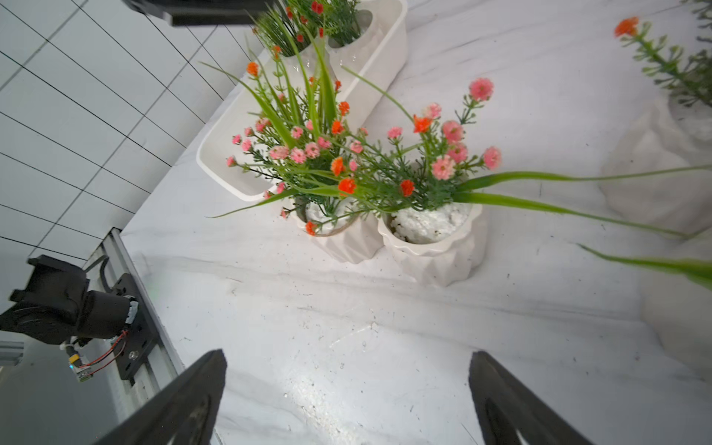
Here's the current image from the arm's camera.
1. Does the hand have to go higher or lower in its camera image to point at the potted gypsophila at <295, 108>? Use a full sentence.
In this camera frame, the fingers aim at the potted gypsophila at <295, 108> once they move up.
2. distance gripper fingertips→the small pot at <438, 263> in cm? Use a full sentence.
The straight-line distance between the gripper tips and the small pot at <438, 263> is 11.9 cm.
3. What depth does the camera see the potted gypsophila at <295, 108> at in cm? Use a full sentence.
The potted gypsophila at <295, 108> is at a depth of 20.7 cm.
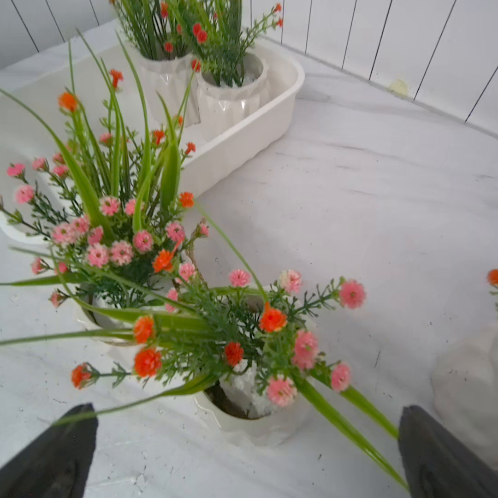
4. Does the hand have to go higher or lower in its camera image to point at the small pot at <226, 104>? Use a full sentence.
In this camera frame, the fingers aim at the small pot at <226, 104> once they move up.
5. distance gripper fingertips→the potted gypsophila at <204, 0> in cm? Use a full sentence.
The straight-line distance between the gripper tips and the potted gypsophila at <204, 0> is 33.4 cm.
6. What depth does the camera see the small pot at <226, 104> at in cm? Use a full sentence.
The small pot at <226, 104> is at a depth of 34.3 cm.
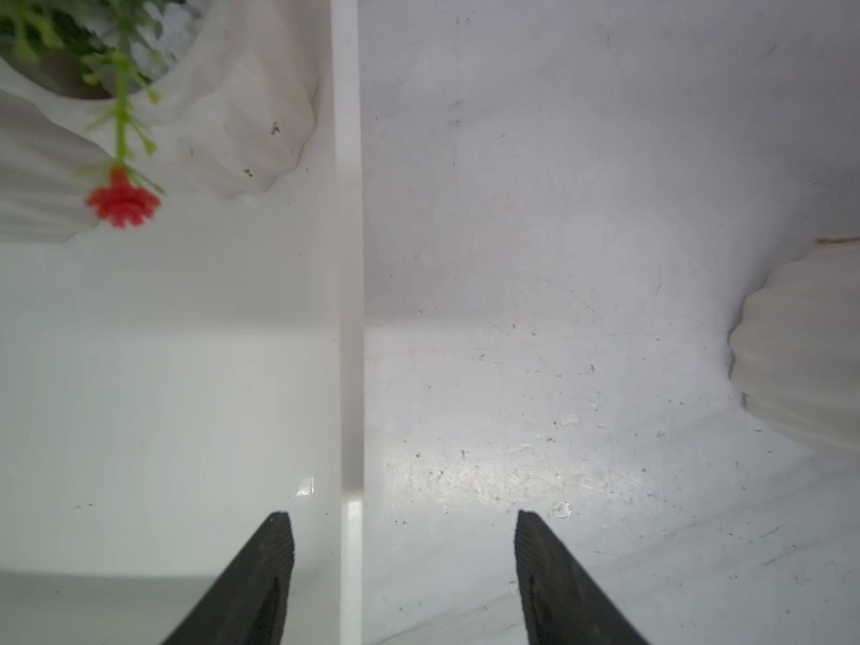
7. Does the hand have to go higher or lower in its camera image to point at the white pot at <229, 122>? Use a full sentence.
In this camera frame, the fingers aim at the white pot at <229, 122> once they move up.
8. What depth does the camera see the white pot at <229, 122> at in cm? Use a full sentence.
The white pot at <229, 122> is at a depth of 12.6 cm.
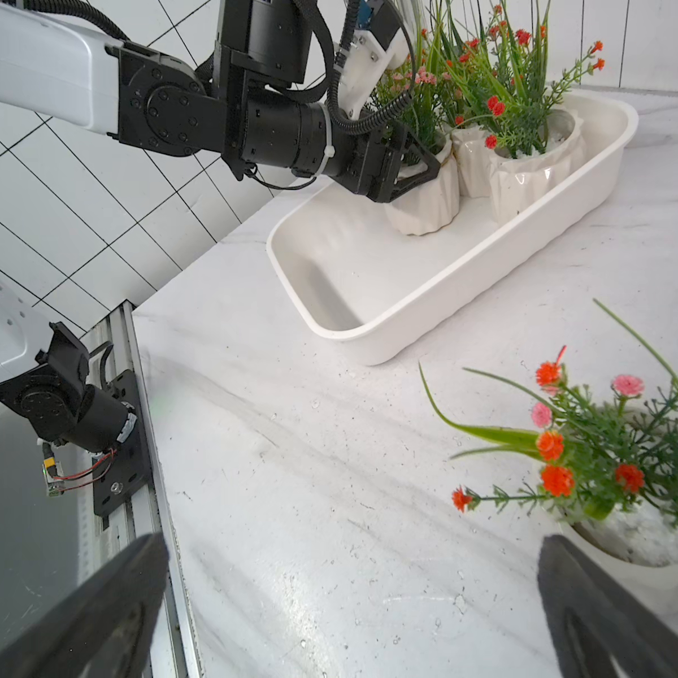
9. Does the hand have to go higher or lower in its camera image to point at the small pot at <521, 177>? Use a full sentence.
In this camera frame, the fingers aim at the small pot at <521, 177> once they move up.
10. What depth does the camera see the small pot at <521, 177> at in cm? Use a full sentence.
The small pot at <521, 177> is at a depth of 35.4 cm.
